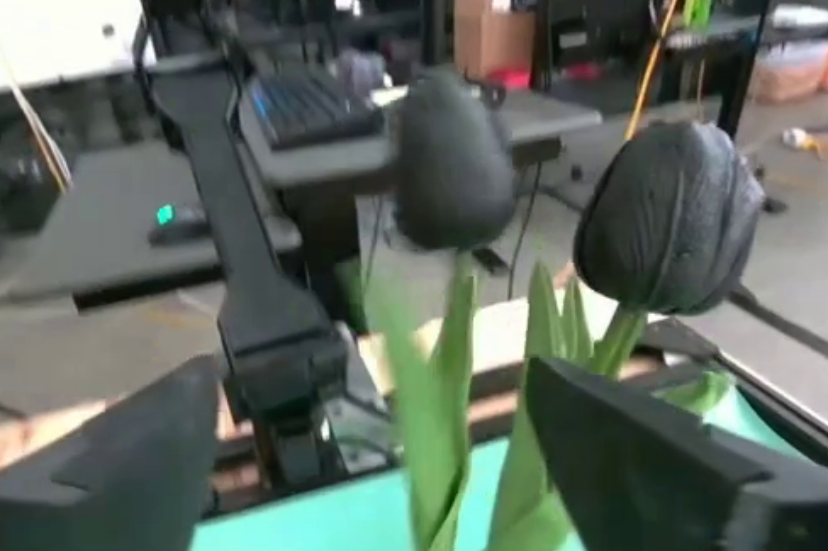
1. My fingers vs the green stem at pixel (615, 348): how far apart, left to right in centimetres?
Right: 6.4 cm
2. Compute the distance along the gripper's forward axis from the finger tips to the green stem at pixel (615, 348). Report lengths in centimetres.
Approximately 3.4 cm
